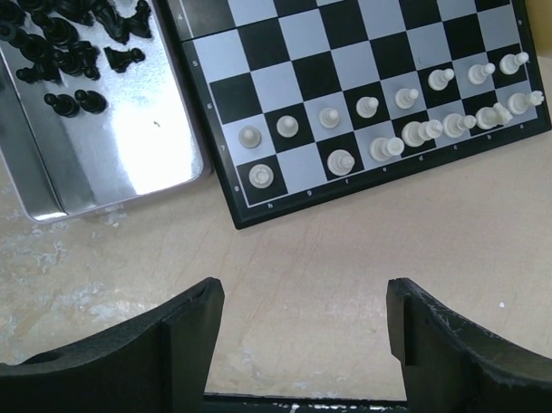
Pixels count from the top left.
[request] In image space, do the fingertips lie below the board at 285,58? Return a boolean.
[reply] true
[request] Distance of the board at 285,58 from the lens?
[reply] 11.4 in
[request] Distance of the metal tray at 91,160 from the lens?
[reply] 11.3 in
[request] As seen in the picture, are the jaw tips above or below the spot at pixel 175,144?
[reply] below
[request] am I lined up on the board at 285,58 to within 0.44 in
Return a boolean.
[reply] false
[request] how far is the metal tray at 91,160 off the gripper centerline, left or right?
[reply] 6.7 in left
